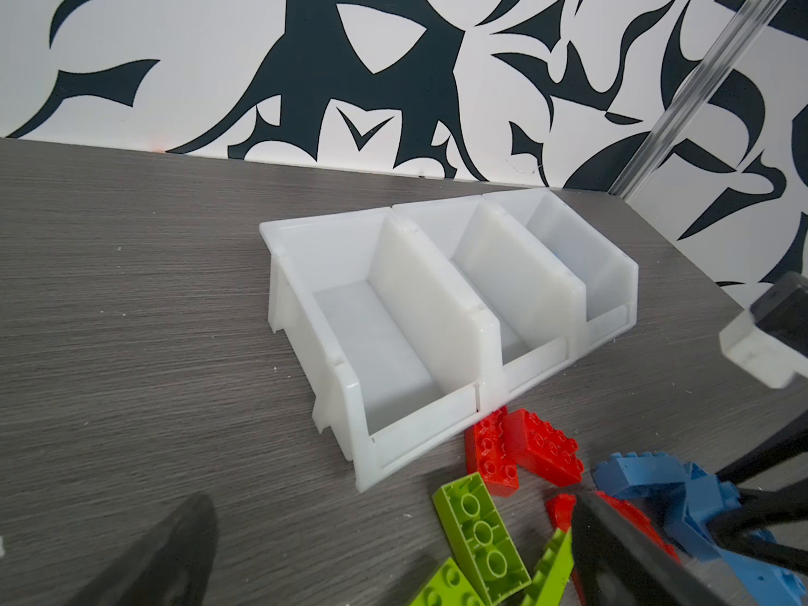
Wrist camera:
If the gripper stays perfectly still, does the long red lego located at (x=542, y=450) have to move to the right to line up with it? No
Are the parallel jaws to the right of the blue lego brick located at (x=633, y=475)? No
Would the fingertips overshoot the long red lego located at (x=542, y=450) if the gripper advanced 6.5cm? No
